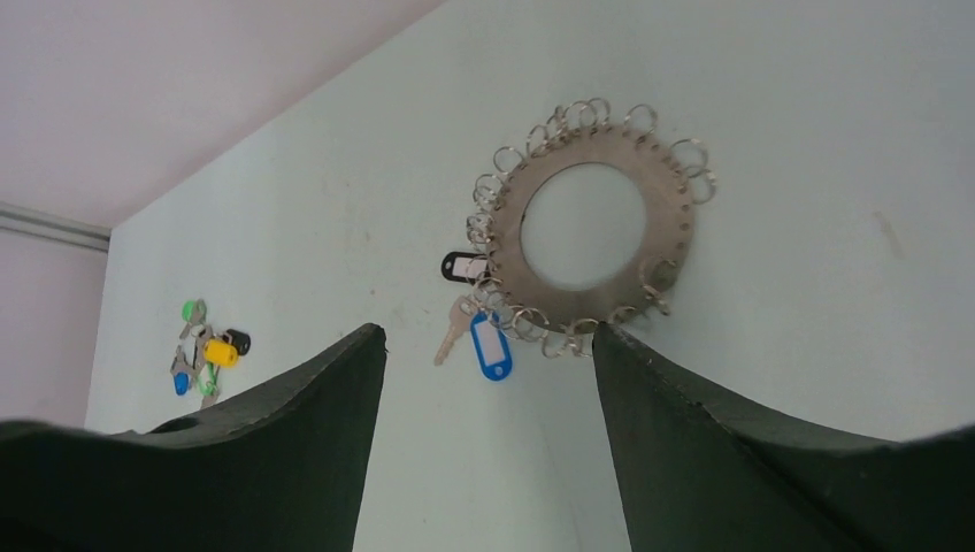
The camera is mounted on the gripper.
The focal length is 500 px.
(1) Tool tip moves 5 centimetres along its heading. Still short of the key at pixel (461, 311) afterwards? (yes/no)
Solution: Yes.
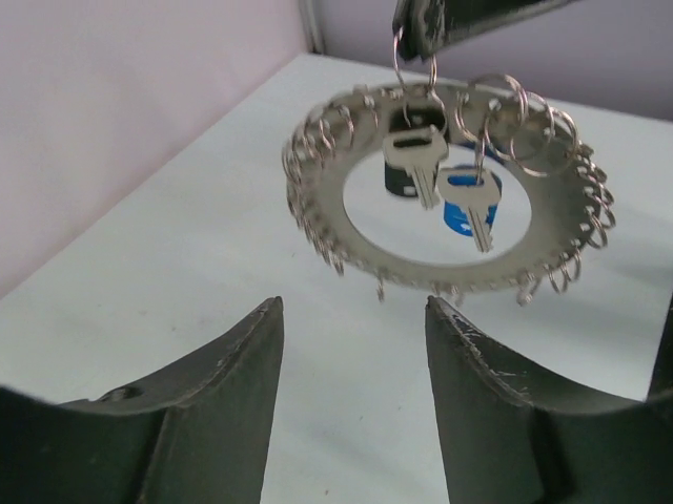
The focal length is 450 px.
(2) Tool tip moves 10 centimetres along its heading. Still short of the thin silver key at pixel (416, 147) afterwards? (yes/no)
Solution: No.
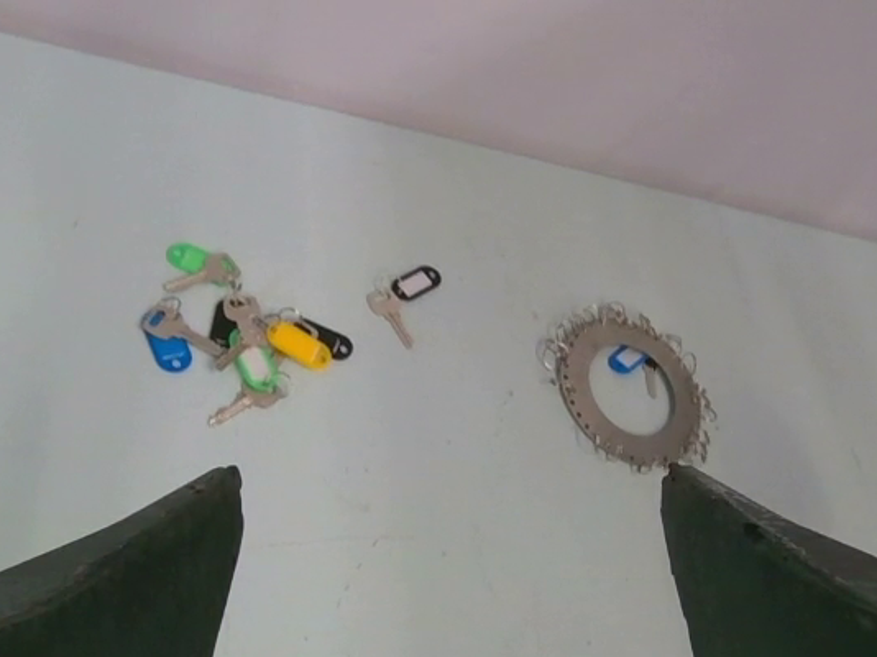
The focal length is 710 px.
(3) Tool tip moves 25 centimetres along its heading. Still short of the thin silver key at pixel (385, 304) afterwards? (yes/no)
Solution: Yes.
